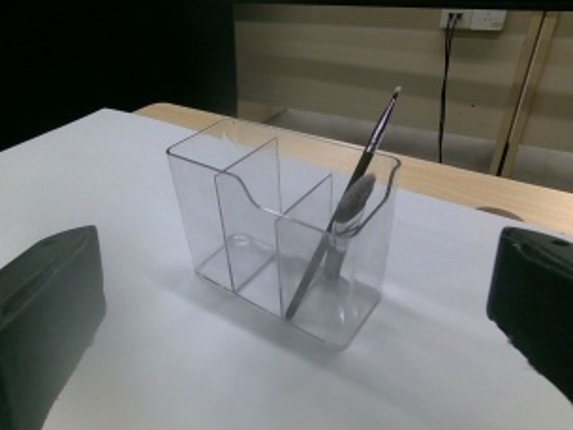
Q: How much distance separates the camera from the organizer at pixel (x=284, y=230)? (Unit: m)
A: That's 0.213 meters.
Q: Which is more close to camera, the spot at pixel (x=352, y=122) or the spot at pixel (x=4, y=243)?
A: The spot at pixel (x=4, y=243) is closest.
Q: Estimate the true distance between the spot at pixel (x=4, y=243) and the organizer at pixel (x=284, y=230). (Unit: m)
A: 0.275 meters
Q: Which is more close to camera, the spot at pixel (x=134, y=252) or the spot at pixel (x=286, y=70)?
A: Should be the spot at pixel (x=134, y=252).
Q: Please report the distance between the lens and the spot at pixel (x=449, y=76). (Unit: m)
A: Estimated at 1.336 meters.
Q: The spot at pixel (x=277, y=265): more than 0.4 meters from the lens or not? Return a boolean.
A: false
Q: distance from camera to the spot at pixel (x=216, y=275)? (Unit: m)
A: Somewhere near 0.283 meters.
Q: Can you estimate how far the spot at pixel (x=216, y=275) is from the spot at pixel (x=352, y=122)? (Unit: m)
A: Estimated: 1.628 meters.
